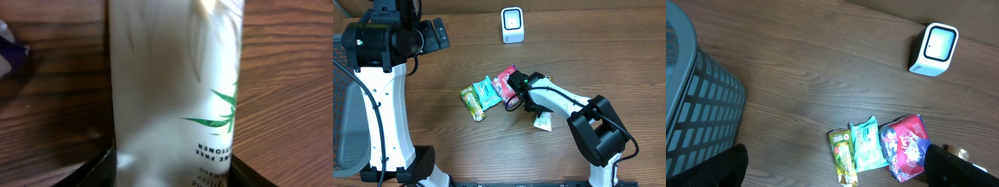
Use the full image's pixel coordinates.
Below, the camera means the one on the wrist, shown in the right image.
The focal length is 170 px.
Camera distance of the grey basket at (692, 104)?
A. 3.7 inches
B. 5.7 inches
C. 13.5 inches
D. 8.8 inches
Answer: D
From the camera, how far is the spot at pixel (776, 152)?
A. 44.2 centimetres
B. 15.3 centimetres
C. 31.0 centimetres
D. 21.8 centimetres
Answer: A
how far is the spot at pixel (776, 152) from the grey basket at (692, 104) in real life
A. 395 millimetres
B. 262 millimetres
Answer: B
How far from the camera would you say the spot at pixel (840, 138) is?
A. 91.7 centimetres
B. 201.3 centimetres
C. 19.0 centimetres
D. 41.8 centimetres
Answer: D
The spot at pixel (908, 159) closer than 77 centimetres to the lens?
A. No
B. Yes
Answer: B
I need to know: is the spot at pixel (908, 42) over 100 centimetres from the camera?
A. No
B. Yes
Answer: A
